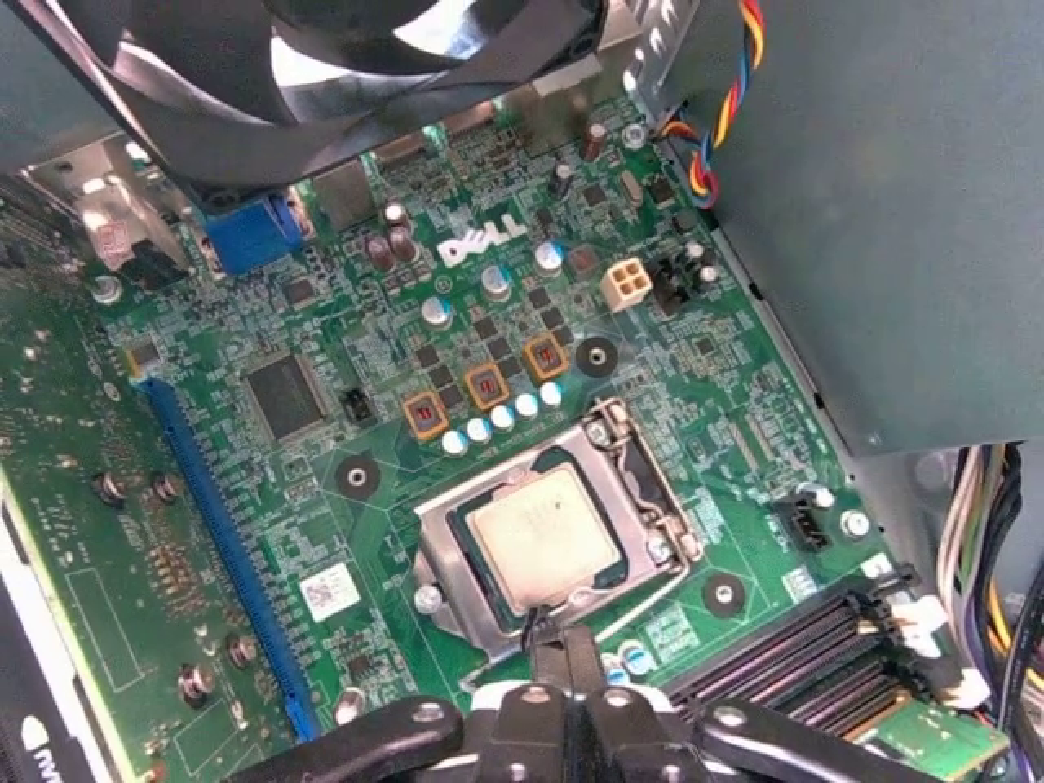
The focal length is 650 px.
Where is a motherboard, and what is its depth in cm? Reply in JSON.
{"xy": [305, 477], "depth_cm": 17.8}
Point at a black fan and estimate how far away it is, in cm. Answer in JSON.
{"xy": [252, 93], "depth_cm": 12.0}
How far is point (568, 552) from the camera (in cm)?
17.4
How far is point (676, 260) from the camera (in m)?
0.190
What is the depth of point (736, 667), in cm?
17.3
